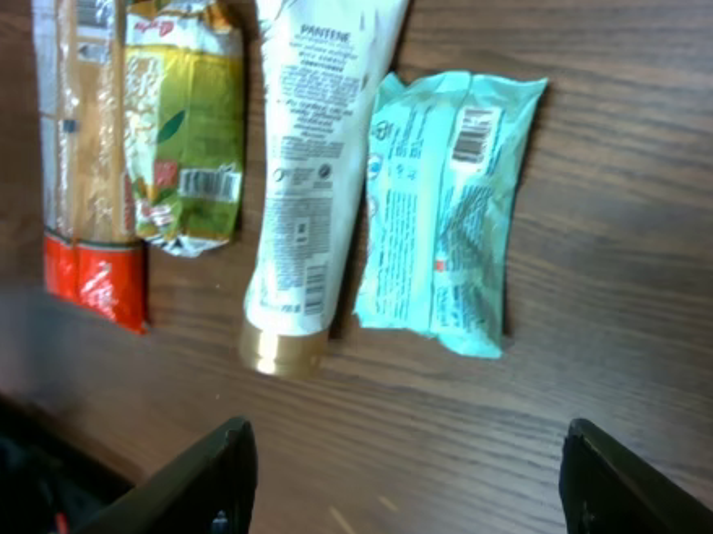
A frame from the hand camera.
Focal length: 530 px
Question: From the wrist camera view, how far is the gold cap from the fingertips?
Answer: Close to 190 millimeters.

Question: What is the distance that the fingertips are from the teal packet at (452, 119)?
Answer: My estimate: 161 millimeters.

